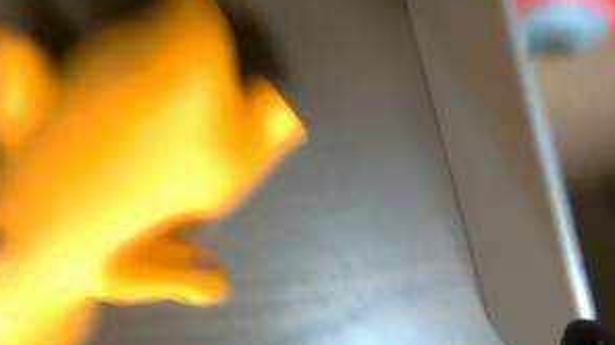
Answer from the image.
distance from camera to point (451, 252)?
10.0in
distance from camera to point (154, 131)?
6.9in
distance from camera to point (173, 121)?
6.9in
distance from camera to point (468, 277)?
10.1in
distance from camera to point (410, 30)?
9.3in
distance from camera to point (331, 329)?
10.1in
